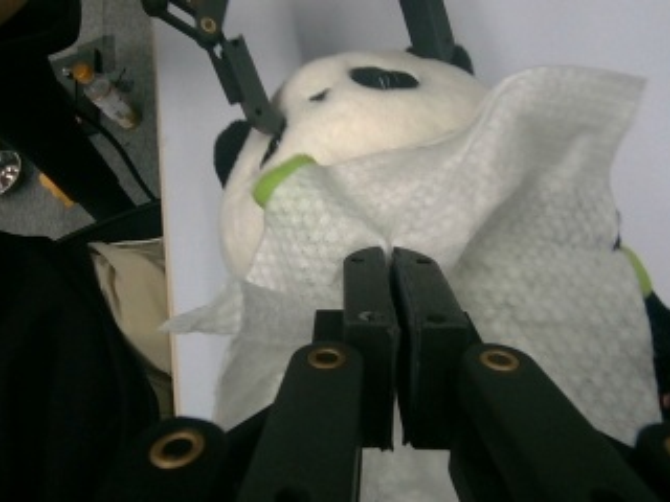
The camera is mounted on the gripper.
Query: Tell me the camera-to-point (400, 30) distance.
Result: 31 cm
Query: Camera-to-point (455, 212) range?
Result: 11 cm
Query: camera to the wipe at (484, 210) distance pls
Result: 11 cm
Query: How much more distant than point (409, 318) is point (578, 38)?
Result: 20 cm
